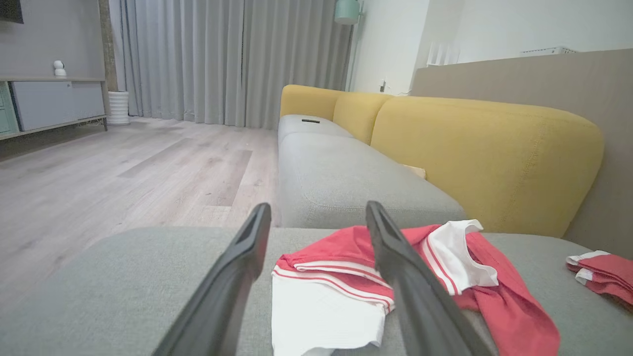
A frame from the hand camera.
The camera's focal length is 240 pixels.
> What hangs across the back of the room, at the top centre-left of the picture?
Grey curtains
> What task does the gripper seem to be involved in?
It seems to be handling or folding red and white clothing on a sofa.
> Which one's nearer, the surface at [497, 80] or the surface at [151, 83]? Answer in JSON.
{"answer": "surface at [497, 80]"}
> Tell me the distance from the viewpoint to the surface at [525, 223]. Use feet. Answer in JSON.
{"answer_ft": 2.3}
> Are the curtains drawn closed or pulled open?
The curtains are drawn closed.
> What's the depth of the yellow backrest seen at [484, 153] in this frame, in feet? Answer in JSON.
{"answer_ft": 2.6}
